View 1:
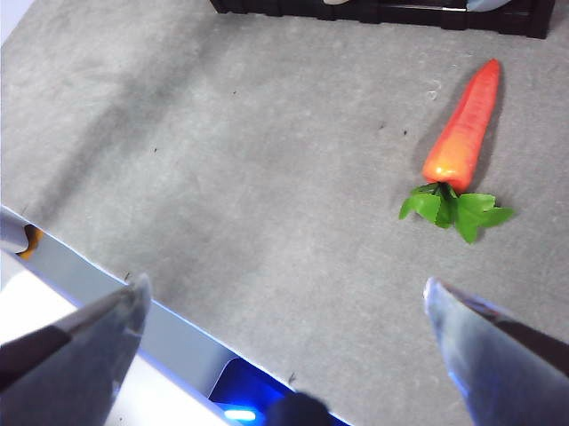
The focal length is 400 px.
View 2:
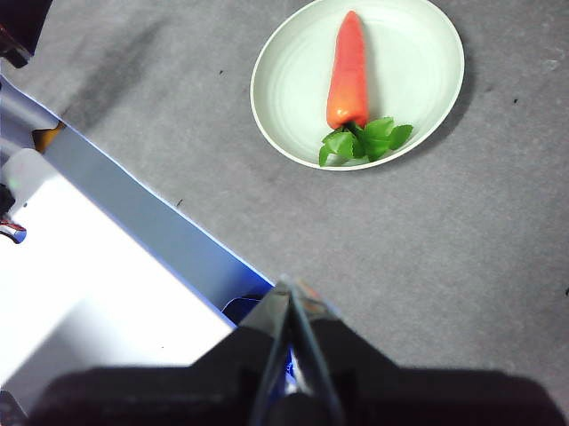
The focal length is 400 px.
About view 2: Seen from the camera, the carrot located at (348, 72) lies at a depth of 37 centimeters.
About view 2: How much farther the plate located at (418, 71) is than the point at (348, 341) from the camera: 29 centimeters.
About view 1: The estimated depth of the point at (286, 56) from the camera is 48 centimeters.
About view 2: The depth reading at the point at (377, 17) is 41 centimeters.
